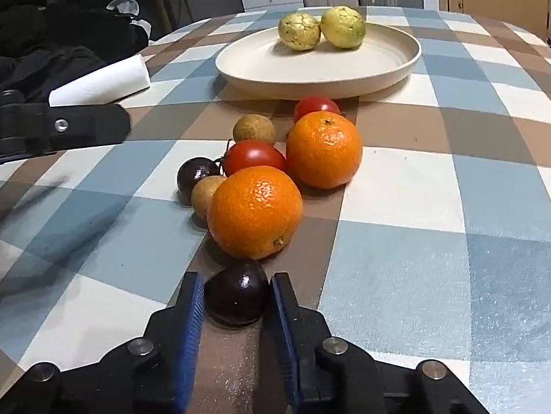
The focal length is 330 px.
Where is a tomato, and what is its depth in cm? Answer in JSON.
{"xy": [251, 153], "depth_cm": 16.9}
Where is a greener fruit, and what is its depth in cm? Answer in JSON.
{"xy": [343, 26], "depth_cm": 28.7}
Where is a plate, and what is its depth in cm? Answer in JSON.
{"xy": [260, 63], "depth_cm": 32.7}
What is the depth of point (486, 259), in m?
0.117
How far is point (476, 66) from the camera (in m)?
0.250
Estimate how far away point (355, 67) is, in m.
0.277
